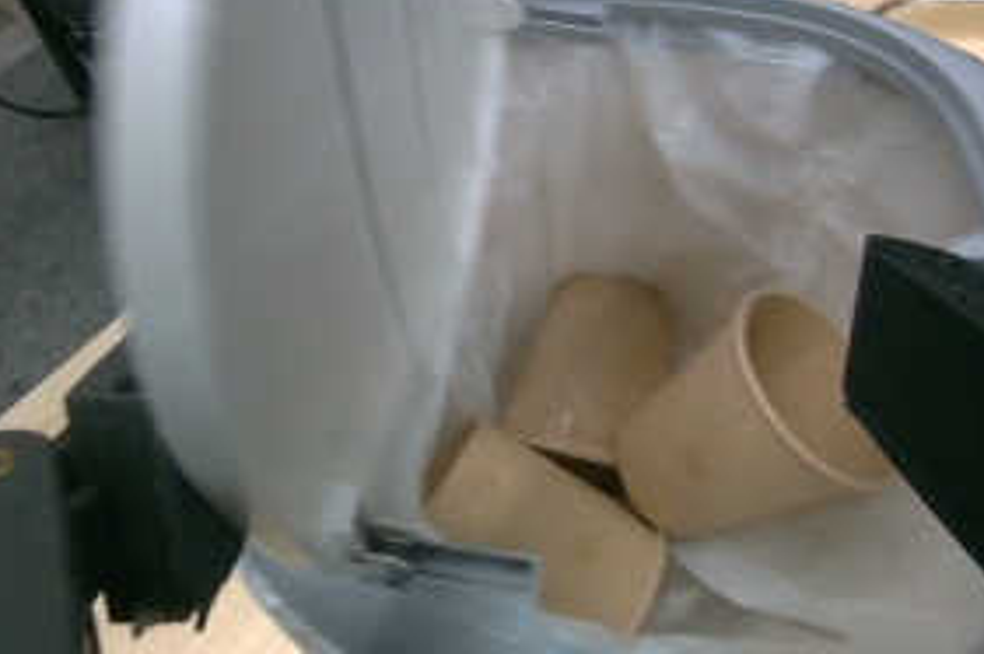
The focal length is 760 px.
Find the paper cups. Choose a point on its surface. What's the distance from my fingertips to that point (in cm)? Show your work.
Where the fingertips would meet: at (569, 285), depth ~ 11.4 cm
Paper cups: at (740, 407), depth ~ 24.3 cm
Ahead = object depth - fingertip depth = 24.3 - 11.4 = 12.9 cm
Right of the fingertips ~ 6.6 cm
Down from the fingertips ~ 4.8 cm
Straight-line distance = sqrt(ahead**2 + right**2 + down**2) = sqrt(12.9**2 + 6.6**2 + 4.8**2) = 15.3 cm
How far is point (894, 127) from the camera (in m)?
0.222
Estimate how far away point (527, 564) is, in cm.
14.0
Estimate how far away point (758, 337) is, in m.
0.278
